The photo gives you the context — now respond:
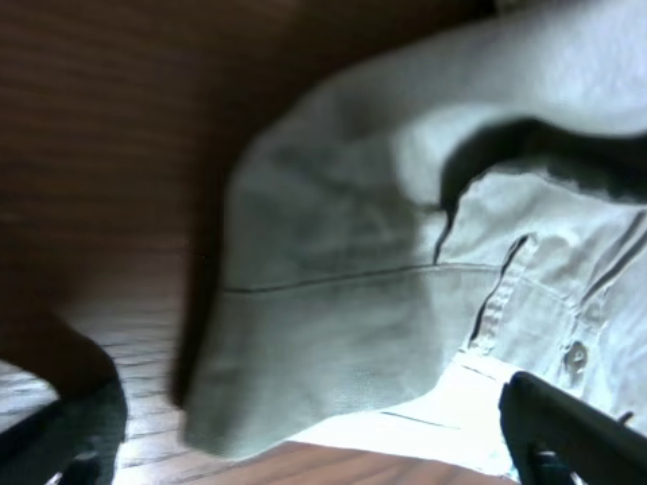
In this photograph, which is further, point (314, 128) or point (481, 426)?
point (481, 426)

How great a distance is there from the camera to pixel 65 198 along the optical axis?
8.1 centimetres

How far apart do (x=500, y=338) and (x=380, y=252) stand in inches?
3.92

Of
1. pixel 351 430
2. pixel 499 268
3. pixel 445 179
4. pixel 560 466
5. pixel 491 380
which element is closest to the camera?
pixel 560 466

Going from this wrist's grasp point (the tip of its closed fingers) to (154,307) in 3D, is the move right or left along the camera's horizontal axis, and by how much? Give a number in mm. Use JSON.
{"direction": "left", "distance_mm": 35}

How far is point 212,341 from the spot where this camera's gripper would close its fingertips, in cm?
2.4

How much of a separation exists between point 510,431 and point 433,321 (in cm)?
3.9

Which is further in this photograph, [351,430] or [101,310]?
[351,430]

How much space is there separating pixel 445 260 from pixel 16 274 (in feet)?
0.35

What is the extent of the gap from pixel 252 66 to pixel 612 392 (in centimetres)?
29.3

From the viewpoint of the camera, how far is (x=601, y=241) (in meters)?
0.21

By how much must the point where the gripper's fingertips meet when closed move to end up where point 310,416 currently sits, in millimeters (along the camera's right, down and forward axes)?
(0, 7, 8)

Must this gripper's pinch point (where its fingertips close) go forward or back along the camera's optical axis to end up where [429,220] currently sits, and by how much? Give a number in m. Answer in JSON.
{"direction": "forward", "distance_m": 0.026}

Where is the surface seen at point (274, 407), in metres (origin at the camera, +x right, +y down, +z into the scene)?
(-0.011, 0.037, 0.096)

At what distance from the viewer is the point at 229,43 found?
0.09 m

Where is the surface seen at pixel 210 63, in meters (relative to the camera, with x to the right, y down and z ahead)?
(-0.024, -0.038, 0.093)

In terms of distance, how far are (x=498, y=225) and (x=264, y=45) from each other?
0.09m

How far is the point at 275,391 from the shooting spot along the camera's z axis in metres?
0.10

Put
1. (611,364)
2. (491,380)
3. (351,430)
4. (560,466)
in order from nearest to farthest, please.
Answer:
(560,466), (351,430), (491,380), (611,364)

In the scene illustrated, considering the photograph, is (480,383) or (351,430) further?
(480,383)

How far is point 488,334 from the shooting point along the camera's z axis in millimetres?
176

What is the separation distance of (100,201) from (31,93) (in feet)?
0.07

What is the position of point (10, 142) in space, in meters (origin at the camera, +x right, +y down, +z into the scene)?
(-0.055, -0.017, 0.074)

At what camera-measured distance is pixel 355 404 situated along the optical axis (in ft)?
0.36

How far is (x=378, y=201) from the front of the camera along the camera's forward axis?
0.355 ft

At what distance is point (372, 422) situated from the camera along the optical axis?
0.15 meters

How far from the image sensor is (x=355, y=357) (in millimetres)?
109
